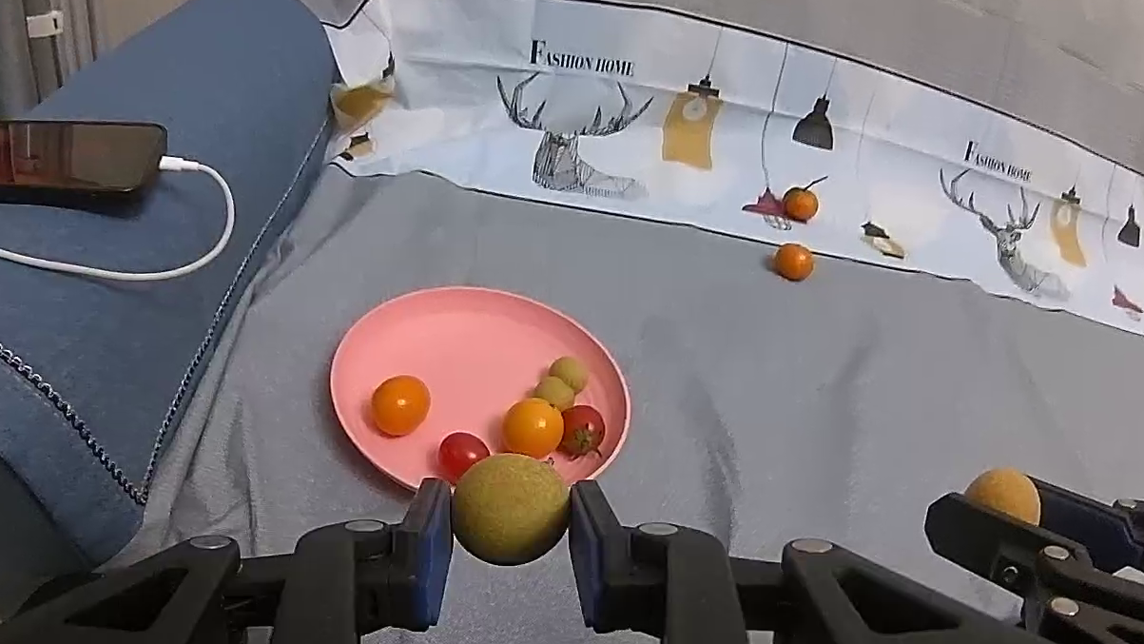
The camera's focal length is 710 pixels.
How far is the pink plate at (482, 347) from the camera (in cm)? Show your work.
True size ≈ 19.9 cm
Edges: (331, 391), (624, 379)
Size in the image = √((624 − 331)² + (391 − 379)²) = 293 px
Distance from the camera = focal length × true size ÷ size in the image = 710 × 19.9 ÷ 293 = 48.2 cm
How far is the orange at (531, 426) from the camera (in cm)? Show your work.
True size ≈ 3.8 cm
Edges: (503, 420), (562, 434)
Size in the image = √((562 − 503)² + (434 − 420)²) = 61 px
Distance from the camera = focal length × true size ÷ size in the image = 710 × 3.8 ÷ 61 = 44.2 cm
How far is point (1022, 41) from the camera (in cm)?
72.5
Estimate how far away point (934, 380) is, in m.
0.568
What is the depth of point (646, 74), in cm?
76.2
